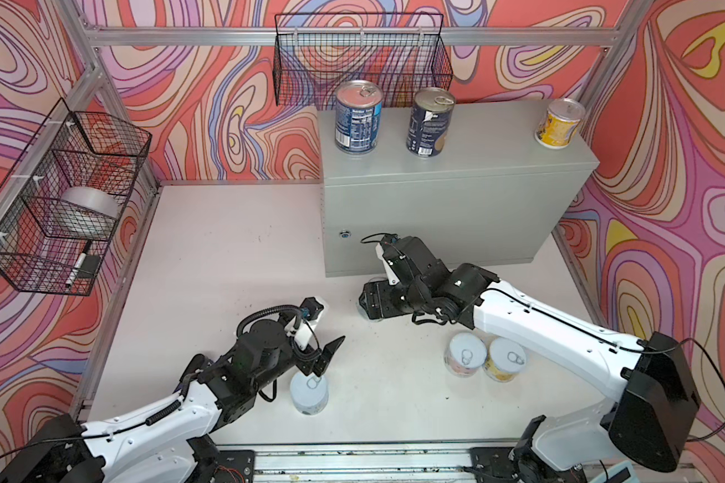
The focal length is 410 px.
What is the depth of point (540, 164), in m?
0.814
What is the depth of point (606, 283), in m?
0.996
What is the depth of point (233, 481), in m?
0.727
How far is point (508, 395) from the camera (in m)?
0.849
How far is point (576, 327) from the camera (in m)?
0.483
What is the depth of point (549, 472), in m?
0.640
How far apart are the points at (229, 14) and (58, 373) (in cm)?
84.7
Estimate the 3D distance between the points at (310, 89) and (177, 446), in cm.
83.2
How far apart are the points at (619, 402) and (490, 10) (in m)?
0.832
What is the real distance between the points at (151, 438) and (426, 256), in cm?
44.2
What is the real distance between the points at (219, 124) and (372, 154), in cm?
52.8
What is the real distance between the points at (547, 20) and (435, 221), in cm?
53.6
